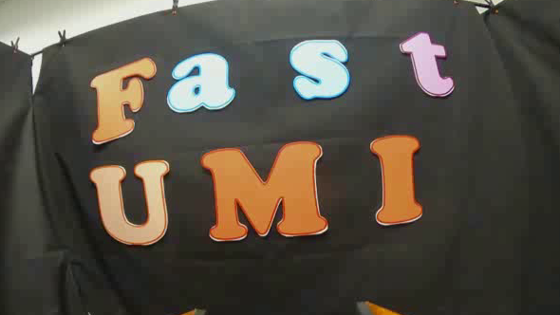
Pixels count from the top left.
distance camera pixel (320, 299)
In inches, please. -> 35.1 in
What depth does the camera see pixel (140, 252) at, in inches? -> 38.7 in
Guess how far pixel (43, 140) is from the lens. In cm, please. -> 102.0 cm
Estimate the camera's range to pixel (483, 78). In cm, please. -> 95.4 cm
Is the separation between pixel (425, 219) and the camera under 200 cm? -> yes
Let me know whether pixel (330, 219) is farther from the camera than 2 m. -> no
